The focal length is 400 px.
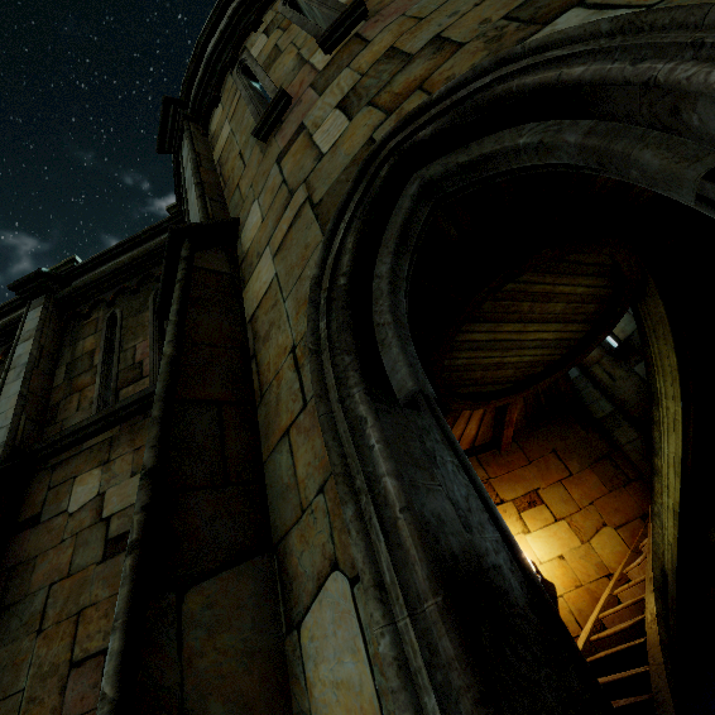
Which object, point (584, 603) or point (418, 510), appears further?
point (584, 603)

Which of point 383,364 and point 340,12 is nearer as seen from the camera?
point 383,364

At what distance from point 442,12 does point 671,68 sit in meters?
2.10

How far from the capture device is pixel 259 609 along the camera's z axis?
184cm

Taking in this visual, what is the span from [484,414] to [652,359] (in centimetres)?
335

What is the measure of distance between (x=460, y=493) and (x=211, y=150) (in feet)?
20.2

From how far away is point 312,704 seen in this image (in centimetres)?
155

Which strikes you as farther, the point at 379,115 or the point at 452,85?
the point at 379,115

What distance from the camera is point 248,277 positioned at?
354 cm

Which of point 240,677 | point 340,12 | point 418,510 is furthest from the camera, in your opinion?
point 340,12

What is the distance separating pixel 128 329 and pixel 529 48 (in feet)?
23.1

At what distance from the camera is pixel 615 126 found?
172 centimetres

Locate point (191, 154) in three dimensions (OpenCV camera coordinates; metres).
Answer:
(-2.29, -2.80, 5.42)

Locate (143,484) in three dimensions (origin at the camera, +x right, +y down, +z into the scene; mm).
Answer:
(-1021, 601, 1897)

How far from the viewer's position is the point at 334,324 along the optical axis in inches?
81.0

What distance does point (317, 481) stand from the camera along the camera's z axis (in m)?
1.87

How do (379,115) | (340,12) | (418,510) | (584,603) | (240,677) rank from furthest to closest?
1. (584,603)
2. (340,12)
3. (379,115)
4. (240,677)
5. (418,510)

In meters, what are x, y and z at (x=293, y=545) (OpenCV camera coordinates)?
(-0.31, 0.88, 1.92)

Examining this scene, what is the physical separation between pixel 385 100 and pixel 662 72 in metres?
1.66

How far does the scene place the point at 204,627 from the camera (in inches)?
66.8

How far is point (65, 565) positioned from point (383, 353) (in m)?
4.62

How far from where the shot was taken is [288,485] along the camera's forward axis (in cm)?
208

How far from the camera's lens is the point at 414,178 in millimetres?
2325
